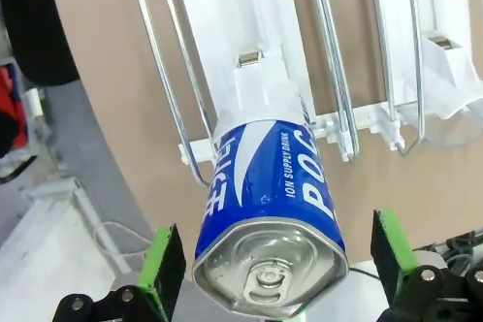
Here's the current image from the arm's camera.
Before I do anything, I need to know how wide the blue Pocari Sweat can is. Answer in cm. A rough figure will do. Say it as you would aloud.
five centimetres
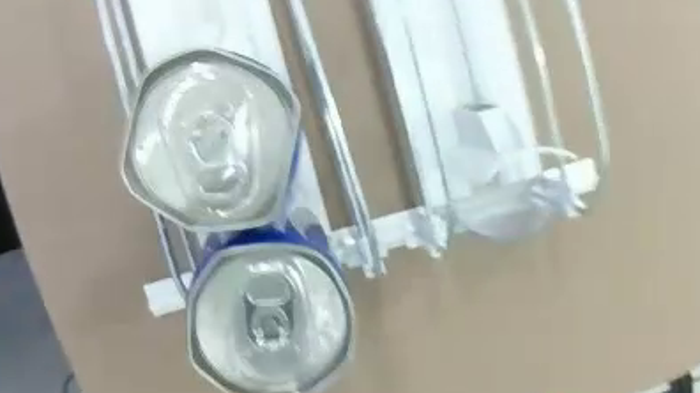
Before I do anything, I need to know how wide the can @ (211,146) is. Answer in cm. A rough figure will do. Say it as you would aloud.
five centimetres
